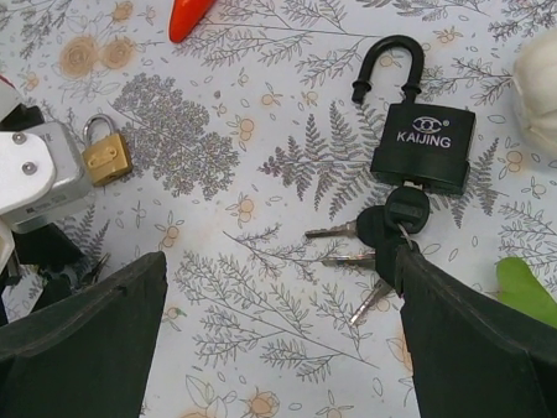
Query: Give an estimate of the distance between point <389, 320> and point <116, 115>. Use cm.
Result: Roughly 27 cm.
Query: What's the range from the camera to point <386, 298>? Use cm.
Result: About 31 cm from the camera.
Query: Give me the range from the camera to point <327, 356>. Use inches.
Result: Point <327, 356> sits about 12 in away.
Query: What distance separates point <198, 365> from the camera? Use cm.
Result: Point <198, 365> sits about 34 cm away.
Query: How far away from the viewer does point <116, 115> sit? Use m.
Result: Around 0.40 m.
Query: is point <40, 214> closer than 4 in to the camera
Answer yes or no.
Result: No
